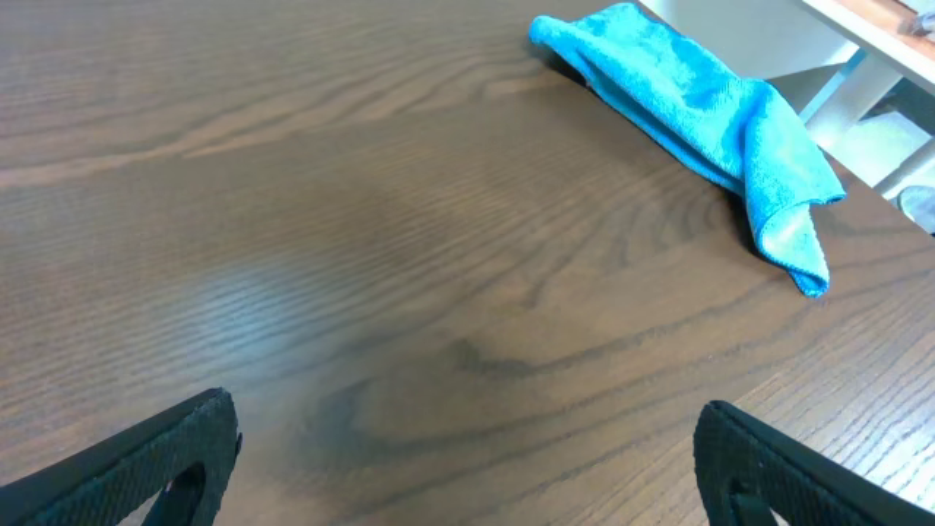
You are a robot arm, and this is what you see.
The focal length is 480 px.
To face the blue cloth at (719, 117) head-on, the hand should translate 20 centimetres right and 2 centimetres up.
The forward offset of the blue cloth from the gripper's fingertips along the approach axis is 31 centimetres.
